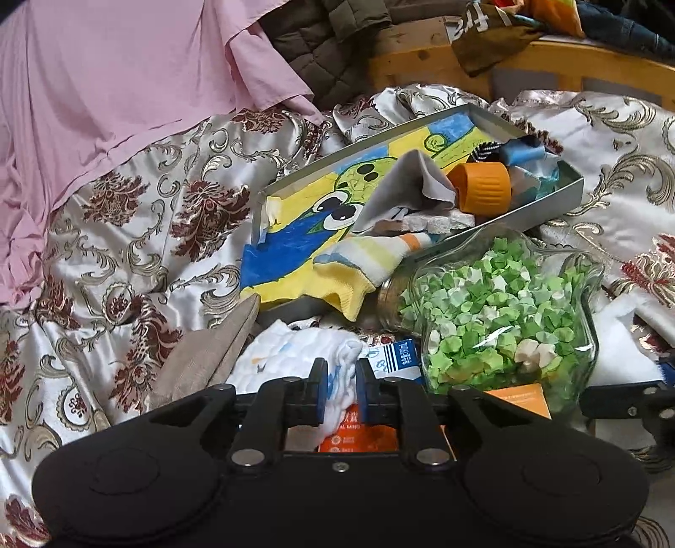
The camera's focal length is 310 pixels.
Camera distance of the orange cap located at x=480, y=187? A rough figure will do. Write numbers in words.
two hundred nineteen millimetres
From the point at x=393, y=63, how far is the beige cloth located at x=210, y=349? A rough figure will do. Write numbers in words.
six hundred ninety-four millimetres
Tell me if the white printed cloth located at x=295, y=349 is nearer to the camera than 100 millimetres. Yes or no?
no
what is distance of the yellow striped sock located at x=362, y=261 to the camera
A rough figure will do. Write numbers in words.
two hundred twenty-seven millimetres
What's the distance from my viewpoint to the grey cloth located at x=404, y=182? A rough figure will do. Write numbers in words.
two hundred thirty-eight millimetres
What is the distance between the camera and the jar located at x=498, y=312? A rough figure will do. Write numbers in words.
one hundred seventy-six millimetres
